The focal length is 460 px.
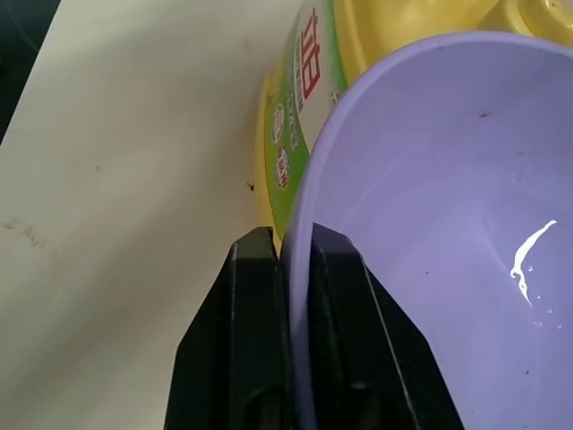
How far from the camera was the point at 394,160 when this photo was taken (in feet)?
0.406

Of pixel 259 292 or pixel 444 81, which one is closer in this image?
pixel 259 292

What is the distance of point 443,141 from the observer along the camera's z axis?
125 millimetres

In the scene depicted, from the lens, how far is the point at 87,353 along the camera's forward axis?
0.752 ft

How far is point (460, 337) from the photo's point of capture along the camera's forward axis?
0.136 m

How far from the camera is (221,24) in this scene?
34.3cm

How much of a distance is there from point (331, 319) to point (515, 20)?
10.2 cm

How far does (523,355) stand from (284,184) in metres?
0.128

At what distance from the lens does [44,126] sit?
27.0 centimetres

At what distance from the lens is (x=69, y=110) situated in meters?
0.279

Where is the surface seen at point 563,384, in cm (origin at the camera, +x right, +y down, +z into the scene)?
(8.0, 4.9, 13.7)

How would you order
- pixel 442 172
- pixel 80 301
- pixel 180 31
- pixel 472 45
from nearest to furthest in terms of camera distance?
pixel 472 45 < pixel 442 172 < pixel 80 301 < pixel 180 31

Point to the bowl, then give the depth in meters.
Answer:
(458, 214), 0.139 meters

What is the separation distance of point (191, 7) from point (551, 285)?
1.017 feet

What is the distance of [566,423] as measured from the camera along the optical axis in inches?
5.21

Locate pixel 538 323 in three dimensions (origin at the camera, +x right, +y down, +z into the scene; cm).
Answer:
(7.6, 3.3, 14.2)

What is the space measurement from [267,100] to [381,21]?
121mm

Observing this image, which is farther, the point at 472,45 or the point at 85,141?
the point at 85,141
